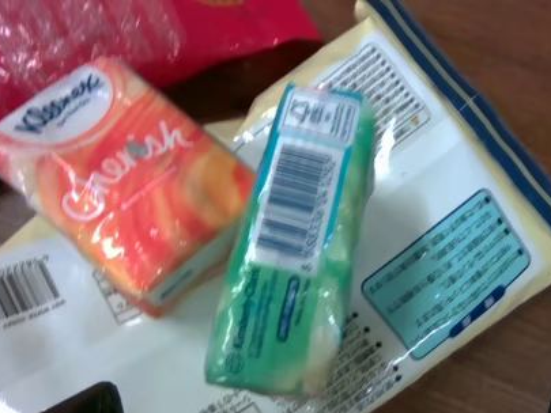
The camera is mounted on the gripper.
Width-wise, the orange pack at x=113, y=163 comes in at 5.1 cm.
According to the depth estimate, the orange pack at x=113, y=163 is 12.9 cm from the camera.
